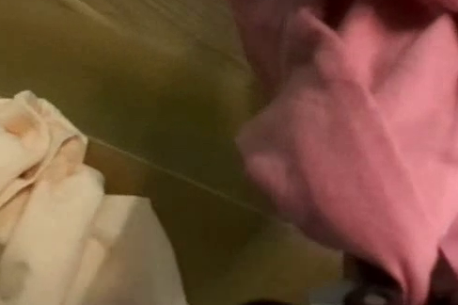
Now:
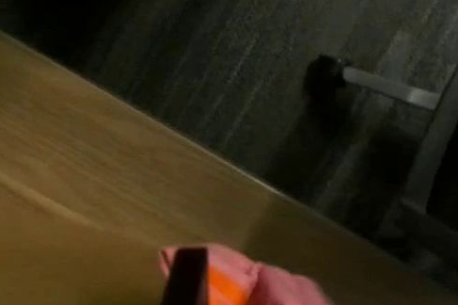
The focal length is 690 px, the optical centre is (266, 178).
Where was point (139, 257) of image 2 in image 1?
[143, 58]
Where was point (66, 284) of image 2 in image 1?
[33, 52]
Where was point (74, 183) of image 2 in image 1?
out of view
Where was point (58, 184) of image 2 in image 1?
out of view
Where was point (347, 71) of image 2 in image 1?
out of view
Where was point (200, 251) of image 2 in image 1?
on the gripper
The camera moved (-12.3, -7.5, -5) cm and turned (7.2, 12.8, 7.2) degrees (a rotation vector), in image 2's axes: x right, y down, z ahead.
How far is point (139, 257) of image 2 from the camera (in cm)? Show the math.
In image 1: (143, 58)
Lens distortion: small
Corrected for the turn = (143, 58) rotated by (-7.2, -12.8, -7.2) degrees = (-32, 168)
Shift in x = -32 - 139 = -171 px
Pixels from centre = -32 - 266 = -298 px
Depth = (focal length * move right - pixels from centre * move ahead) / shift = (690 * (-12.3) - (-298) * (-5)) / (-171) = (-8487 - 1490) / (-171) = -9977 / (-171) = 58.3 cm
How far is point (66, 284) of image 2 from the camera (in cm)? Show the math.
In image 1: (33, 52)
Lens distortion: small
Corrected for the turn = (33, 52) rotated by (-7.2, -12.8, -7.2) degrees = (-162, 174)
Shift in x = -162 - 66 = -228 px
Pixels from centre = -162 - 266 = -428 px
Depth = (focal length * move right - pixels from centre * move ahead) / shift = (690 * (-12.3) - (-428) * (-5)) / (-228) = (-8487 - 2140) / (-228) = -10627 / (-228) = 46.6 cm
